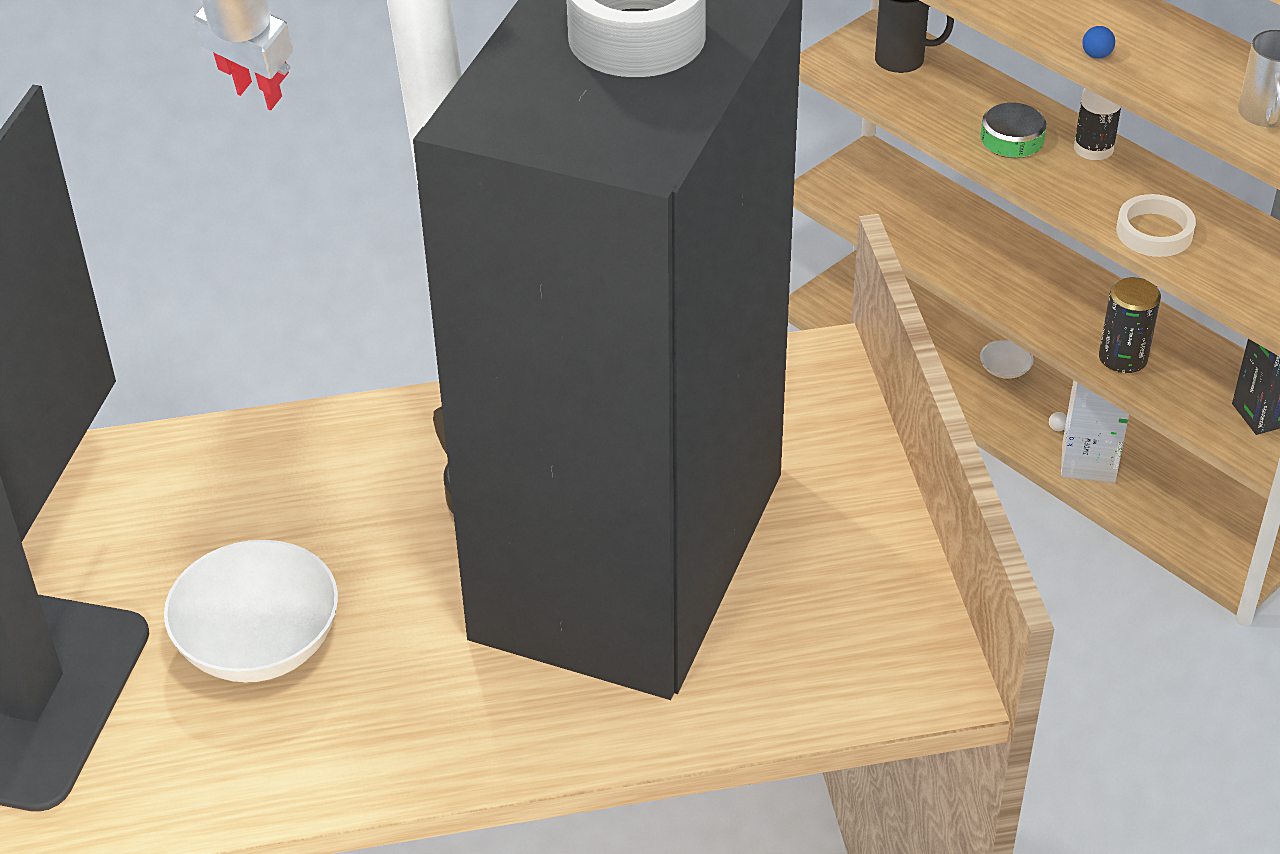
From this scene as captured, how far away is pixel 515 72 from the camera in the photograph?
5.303ft

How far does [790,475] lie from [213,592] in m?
0.554

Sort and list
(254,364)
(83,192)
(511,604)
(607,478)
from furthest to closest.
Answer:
(83,192) → (254,364) → (511,604) → (607,478)

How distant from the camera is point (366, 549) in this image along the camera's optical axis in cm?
203.2

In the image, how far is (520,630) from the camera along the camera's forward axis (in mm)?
1912

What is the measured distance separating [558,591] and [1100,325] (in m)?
1.383

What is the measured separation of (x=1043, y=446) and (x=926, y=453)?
1.178 m

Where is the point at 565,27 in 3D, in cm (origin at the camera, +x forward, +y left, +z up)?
(165.7, 5.7, 30.4)

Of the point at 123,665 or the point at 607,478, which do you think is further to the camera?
the point at 123,665

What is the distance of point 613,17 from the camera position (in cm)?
158.1

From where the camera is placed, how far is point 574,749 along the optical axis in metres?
1.864

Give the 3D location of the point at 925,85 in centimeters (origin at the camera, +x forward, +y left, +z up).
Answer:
(302.8, -39.7, 47.5)

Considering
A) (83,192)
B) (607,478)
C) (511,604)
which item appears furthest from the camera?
(83,192)

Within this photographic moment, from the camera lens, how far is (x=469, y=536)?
184.8 cm

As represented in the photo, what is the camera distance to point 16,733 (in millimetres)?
1872

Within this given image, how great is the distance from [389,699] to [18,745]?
1.040ft

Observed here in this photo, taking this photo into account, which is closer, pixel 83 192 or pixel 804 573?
pixel 804 573

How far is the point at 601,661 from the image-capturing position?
1899mm

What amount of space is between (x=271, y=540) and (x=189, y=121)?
77.63 inches

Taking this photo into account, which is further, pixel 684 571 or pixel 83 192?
pixel 83 192

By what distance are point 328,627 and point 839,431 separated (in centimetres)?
55.1

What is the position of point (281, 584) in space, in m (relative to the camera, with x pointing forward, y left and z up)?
(1.977, 0.325, -0.143)

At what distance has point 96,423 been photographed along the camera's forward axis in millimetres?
3251
